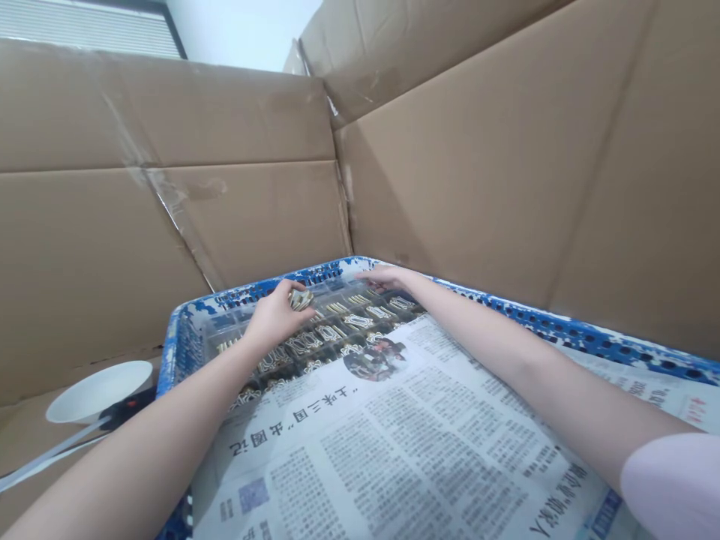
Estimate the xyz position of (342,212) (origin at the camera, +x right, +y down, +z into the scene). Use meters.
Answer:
(-0.043, -0.185, 0.574)

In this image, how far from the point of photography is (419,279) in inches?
14.07

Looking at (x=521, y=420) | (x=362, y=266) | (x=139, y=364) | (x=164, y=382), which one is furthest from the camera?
(x=362, y=266)

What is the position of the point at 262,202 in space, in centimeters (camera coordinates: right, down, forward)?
(-19.8, -18.4, 47.4)

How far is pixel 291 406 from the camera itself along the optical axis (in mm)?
238

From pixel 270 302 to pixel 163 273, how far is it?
0.287m

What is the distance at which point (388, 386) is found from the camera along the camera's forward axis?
0.256 m

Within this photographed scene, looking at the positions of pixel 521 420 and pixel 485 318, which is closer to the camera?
pixel 521 420

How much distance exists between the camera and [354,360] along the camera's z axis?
29.1 cm

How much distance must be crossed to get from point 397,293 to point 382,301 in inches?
1.45

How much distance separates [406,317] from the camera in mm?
412

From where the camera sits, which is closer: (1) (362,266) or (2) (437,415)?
(2) (437,415)

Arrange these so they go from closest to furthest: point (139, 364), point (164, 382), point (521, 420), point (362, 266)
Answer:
point (521, 420) < point (164, 382) < point (139, 364) < point (362, 266)

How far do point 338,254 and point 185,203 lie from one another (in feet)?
1.119

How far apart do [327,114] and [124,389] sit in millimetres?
708

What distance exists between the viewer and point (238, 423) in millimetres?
215

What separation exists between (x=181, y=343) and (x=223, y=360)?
175 mm

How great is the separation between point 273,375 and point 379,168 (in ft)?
1.581

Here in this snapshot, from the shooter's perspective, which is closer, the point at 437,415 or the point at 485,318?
the point at 437,415

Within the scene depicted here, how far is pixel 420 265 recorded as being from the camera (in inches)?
18.27

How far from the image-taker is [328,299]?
1.803 ft

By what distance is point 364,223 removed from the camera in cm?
55.9

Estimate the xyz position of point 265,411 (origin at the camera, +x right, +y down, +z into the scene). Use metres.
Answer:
(-0.094, 0.187, 0.233)
